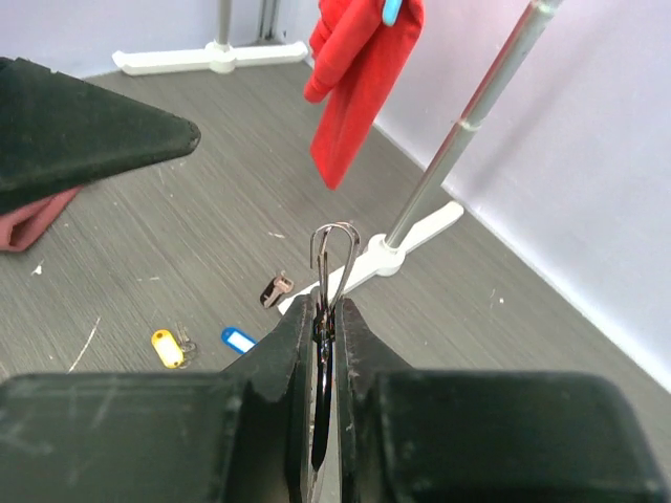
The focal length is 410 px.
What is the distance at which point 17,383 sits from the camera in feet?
0.11

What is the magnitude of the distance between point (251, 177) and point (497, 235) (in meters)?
0.43

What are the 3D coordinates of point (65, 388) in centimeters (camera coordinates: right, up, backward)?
(-2.2, -1.1, -3.4)

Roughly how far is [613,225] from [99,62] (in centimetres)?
87.2

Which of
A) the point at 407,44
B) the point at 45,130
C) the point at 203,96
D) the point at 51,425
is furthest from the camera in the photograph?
the point at 203,96

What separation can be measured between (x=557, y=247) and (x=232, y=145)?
1.821 ft

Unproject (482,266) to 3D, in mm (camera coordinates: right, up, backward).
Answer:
(245, -17, -659)

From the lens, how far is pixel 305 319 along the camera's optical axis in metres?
0.12

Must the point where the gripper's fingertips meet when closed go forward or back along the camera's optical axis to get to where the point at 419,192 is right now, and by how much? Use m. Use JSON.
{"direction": "forward", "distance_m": 0.337}

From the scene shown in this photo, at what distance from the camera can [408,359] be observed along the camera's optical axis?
1.740ft

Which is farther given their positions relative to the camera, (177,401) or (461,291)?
(461,291)

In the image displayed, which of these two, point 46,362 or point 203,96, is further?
point 203,96

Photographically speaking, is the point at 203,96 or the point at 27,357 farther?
the point at 203,96

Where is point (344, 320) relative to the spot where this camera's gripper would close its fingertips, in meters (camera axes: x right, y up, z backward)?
(0.006, 0.000, 0.032)

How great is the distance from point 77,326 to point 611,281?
734mm

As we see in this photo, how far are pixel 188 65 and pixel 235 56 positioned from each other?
0.09 meters

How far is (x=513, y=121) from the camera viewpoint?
0.63 metres

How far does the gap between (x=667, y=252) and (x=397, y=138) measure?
1.511ft

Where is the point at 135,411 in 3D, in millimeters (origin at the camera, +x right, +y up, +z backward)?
(-16, -13, -33)

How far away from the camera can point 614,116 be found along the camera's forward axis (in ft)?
1.75

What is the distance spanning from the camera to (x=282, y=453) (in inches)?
2.37

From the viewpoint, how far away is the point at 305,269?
569 millimetres

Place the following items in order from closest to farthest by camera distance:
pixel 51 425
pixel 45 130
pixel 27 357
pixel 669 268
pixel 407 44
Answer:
pixel 51 425, pixel 45 130, pixel 407 44, pixel 27 357, pixel 669 268

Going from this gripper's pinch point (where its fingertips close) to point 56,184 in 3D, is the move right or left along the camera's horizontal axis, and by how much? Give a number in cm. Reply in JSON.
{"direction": "left", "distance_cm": 9.0}

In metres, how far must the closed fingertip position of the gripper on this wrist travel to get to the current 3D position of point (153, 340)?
0.38

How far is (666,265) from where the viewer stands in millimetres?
565

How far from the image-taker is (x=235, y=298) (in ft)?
1.70
